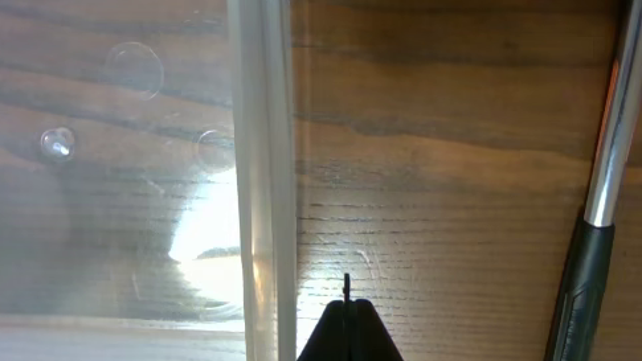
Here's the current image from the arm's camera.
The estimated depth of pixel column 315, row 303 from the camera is 18.2 centimetres.
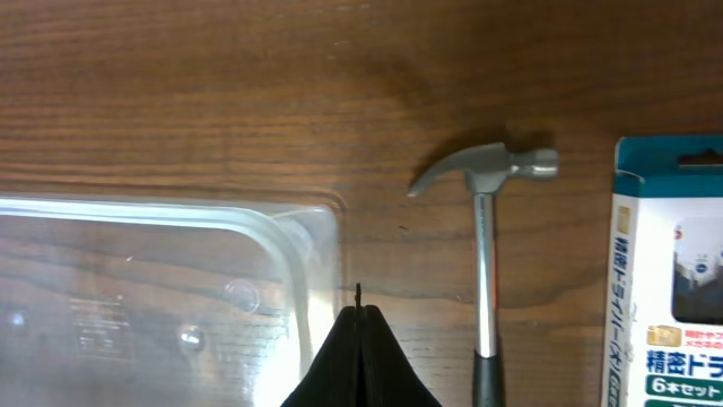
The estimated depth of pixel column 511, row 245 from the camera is 18.0 centimetres.
